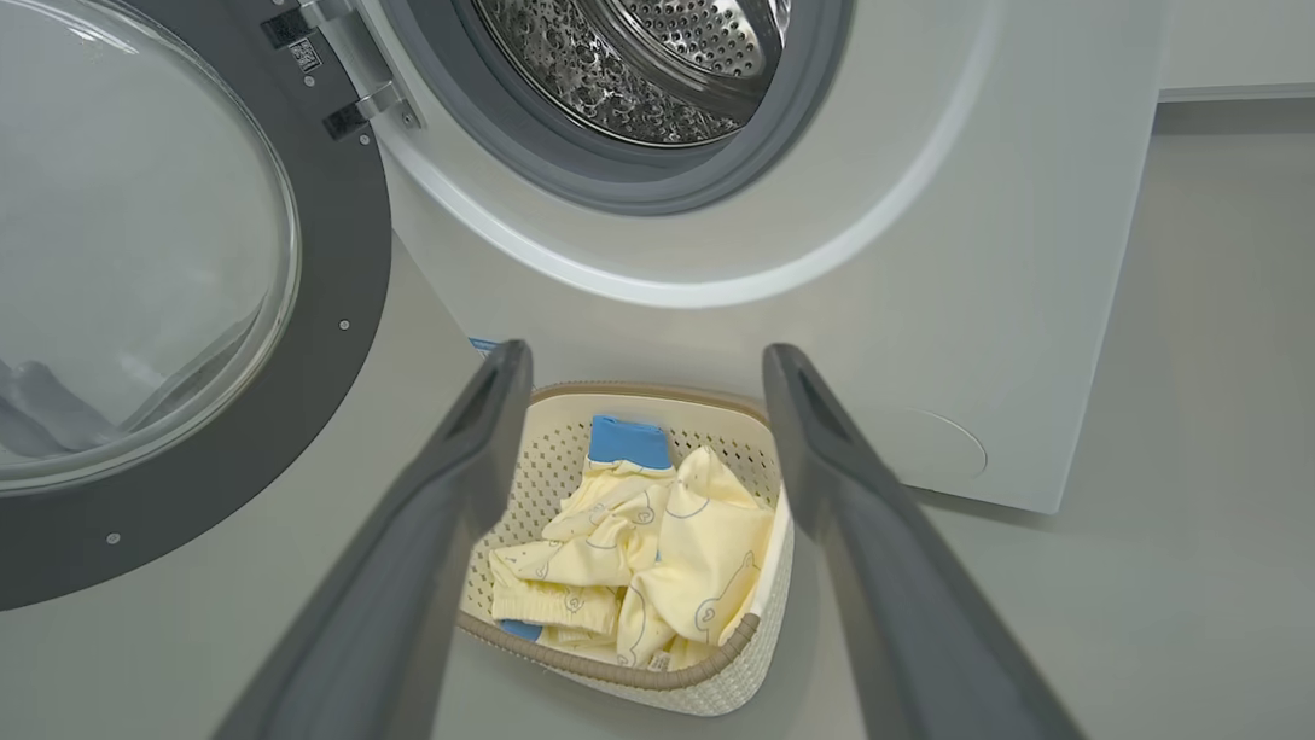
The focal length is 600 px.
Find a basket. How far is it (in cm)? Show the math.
Position in the image: (702, 418)
Edge pixels: (601, 689), (676, 390)
Size in the image = √((676 − 601)² + (689 − 390)²) = 308 px
Actual size ≈ 22.6 cm
Depth = focal length × actual size / size in the image = 600 × 22.6 / 308 = 44.0 cm
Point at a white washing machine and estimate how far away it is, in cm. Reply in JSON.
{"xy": [857, 198], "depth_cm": 34.1}
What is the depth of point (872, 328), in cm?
38.4
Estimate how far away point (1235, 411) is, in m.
0.474
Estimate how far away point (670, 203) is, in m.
0.408
